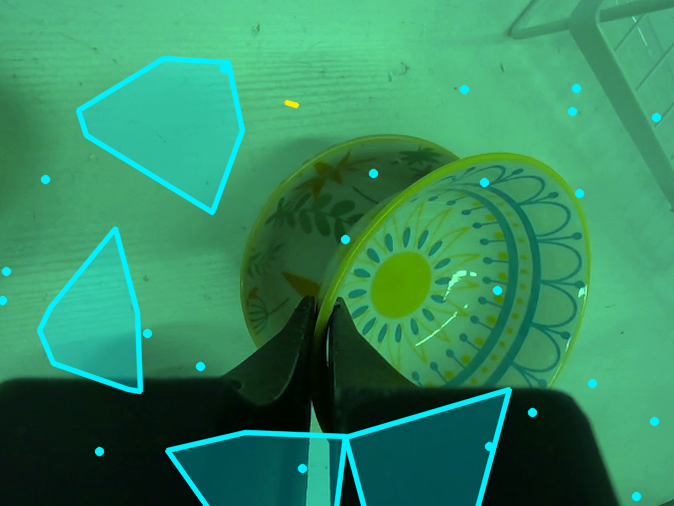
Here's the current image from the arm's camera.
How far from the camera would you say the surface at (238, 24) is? Around 176 mm
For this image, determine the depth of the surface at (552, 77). Around 235 mm
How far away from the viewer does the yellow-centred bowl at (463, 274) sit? Around 185 mm
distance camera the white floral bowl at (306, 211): Around 163 mm
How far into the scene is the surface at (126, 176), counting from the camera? Around 180 mm
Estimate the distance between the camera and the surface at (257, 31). Around 179 mm
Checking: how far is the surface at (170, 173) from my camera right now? Around 185 mm
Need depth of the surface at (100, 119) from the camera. Around 170 mm
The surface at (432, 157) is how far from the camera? Around 165 mm
